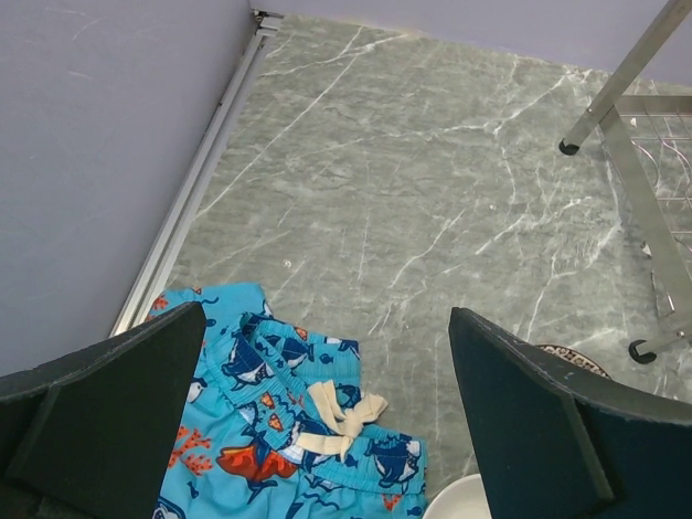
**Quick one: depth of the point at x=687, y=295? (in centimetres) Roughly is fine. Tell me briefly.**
The point at x=687, y=295 lies at roughly 38cm from the camera.

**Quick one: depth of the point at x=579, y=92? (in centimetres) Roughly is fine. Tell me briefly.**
The point at x=579, y=92 lies at roughly 59cm from the camera.

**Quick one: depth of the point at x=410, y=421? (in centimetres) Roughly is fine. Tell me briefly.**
The point at x=410, y=421 lies at roughly 39cm from the camera.

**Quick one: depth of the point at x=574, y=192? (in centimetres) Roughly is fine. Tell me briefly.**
The point at x=574, y=192 lies at roughly 51cm from the camera.

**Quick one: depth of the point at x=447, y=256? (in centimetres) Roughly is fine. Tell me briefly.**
The point at x=447, y=256 lies at roughly 47cm from the camera.

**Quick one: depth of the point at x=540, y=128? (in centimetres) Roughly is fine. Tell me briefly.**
The point at x=540, y=128 lies at roughly 56cm from the camera.

